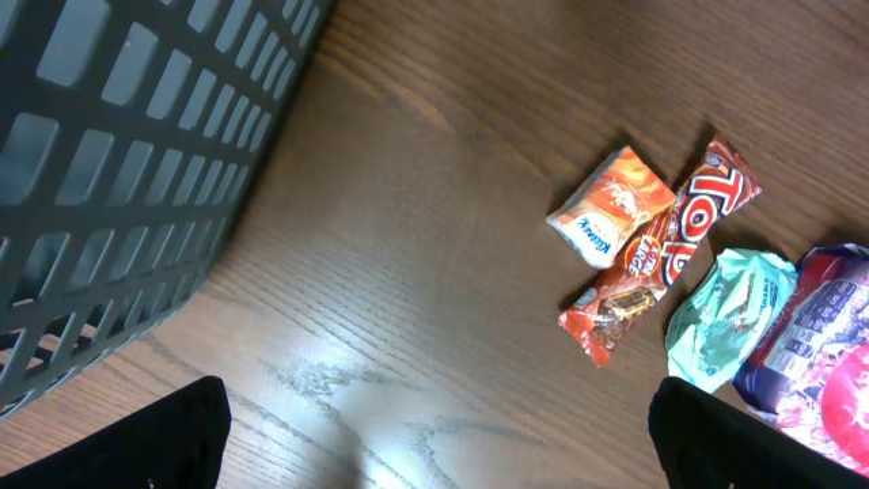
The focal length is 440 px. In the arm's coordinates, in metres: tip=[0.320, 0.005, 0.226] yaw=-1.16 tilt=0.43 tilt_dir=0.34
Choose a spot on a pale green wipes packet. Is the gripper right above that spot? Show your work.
Pale green wipes packet: at (723, 319)
Spot straight below the gripper: (424, 281)
Gap right in the image: about 0.208 m
Gap up in the image: about -0.022 m
Image right, in the arm's axes = (cos(yaw), sin(yaw)) = (cos(-1.16), sin(-1.16)) = (0.399, -0.917)
Image up, in the arm's axes = (-sin(yaw), cos(yaw)) = (0.917, 0.399)
Move = gap right * image right + gap up * image up = 0.208 * (0.399, -0.917) + (-0.022) * (0.917, 0.399) = (0.063, -0.200) m
New position = tip + move = (0.320, 0.005) + (0.063, -0.200) = (0.383, -0.195) m
Distance to move = sqrt(0.063^2 + (-0.200)^2) = 0.210 m
Lined up (within 0.02 m)? 0.210 >= 0.02, so no
